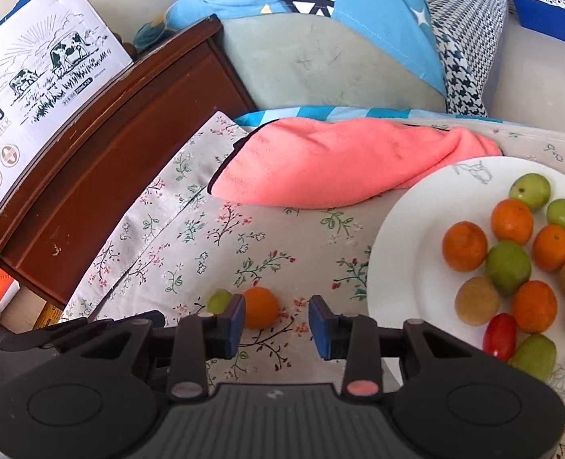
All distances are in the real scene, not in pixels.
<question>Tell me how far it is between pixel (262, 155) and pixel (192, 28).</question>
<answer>24.1 cm</answer>
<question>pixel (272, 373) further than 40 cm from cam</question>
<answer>no</answer>
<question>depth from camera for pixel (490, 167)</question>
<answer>19.5 cm</answer>
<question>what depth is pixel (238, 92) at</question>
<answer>46.3 cm</answer>
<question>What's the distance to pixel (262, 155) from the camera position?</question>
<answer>30.9 cm</answer>
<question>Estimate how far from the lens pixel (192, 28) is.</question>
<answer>34.6 cm</answer>
